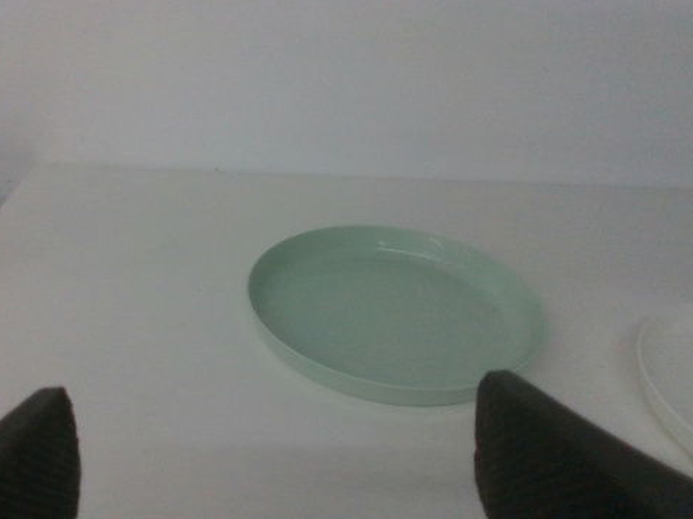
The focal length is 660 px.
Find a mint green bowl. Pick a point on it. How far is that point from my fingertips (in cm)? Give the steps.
Where the fingertips would meet: pixel (282, 429), depth ≈ 11.9 cm
Mint green bowl: pixel (396, 309), depth ≈ 43.0 cm
Forward = object depth - fingertip depth = 43.0 - 11.9 = 31.1 cm
Right of the fingertips ≈ 8.5 cm
Down from the fingertips ≈ 0.2 cm
Distance = sqrt(forward^2 + right^2 + down^2) = sqrt(31.1^2 + 8.5^2 + 0.2^2) = 32.2 cm
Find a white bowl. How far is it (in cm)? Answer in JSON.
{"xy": [689, 382], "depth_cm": 37.7}
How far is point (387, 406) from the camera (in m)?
0.352
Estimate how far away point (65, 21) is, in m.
0.557
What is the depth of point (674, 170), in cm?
63.0
